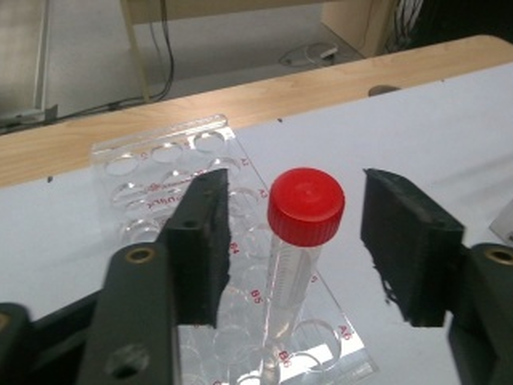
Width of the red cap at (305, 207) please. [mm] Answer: Just about 20 millimeters.
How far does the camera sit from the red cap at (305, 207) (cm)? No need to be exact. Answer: About 9 centimeters.
